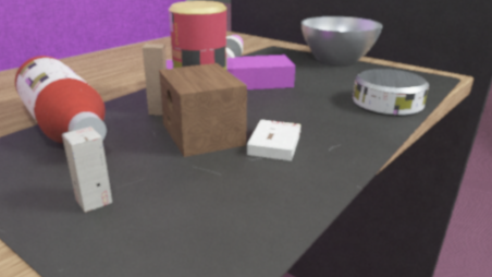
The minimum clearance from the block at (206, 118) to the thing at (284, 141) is 0.7 centimeters.
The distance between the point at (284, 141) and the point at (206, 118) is 7.9 centimeters.
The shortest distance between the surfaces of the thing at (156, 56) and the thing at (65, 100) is 5.9 centimeters.
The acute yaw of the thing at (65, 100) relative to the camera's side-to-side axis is 53°.
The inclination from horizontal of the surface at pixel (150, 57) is 90°.
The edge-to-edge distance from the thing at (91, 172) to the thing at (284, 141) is 13.7 centimeters.
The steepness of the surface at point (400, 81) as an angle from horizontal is 0°.
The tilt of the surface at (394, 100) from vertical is 0°.
